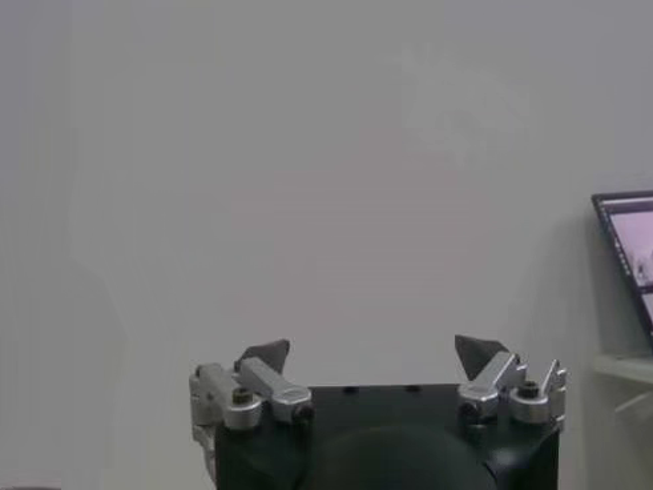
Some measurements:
Operator: Estimate the distance from the camera to the surface at (398, 229).
(A) 284 cm (B) 64 cm (C) 30 cm (D) 135 cm
Robot: (B)
Operator: How far does the surface at (45, 312) lie from the point of view of this shot?
(A) 60 cm (B) 96 cm (C) 38 cm
Robot: (A)
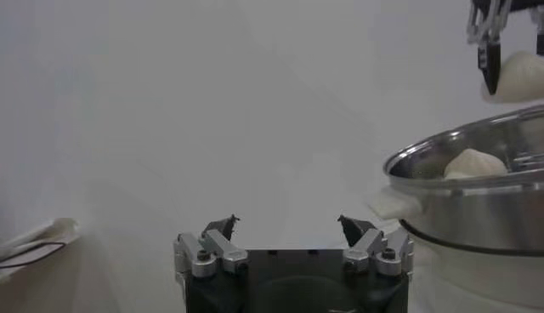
Operator: Estimate the distance from the camera to the surface at (486, 188).
(A) 51 cm (B) 25 cm
Robot: (B)
Operator: How far does the steamer at pixel (476, 213) lie from the point of view of this shot?
(A) 37 cm (B) 26 cm
Robot: (B)
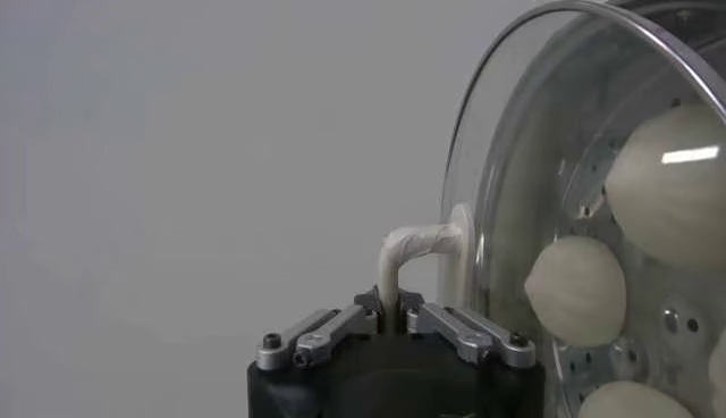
Operator: Estimate the distance from the camera to the surface at (157, 275).
(A) 51 cm (B) 86 cm (C) 146 cm (D) 248 cm
Robot: (A)
Operator: How far does the surface at (681, 328) lie from the point of view of this shot?
(A) 20 cm (B) 32 cm (C) 13 cm (D) 8 cm
Robot: (A)
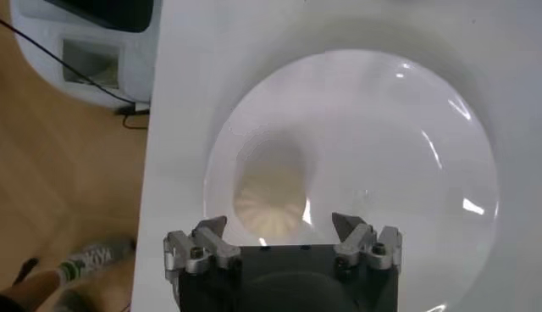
Operator: Estimate the distance from the camera to the surface at (82, 195).
(A) 178 cm (B) 110 cm (C) 289 cm (D) 469 cm
Robot: (B)
Operator: How far does the surface at (337, 143) lie from the point of view of this shot?
(A) 32 cm (B) 19 cm
Robot: (A)
